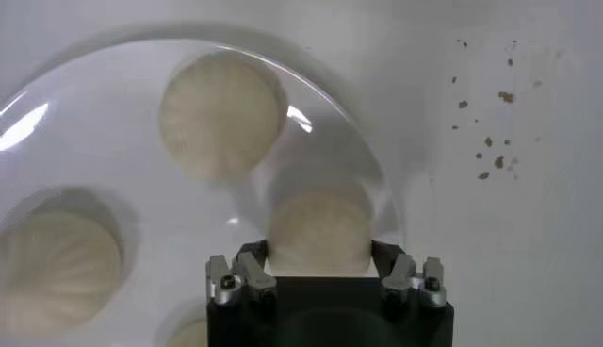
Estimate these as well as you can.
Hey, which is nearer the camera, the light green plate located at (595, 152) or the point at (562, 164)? I don't see the light green plate anywhere in the frame.
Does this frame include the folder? no
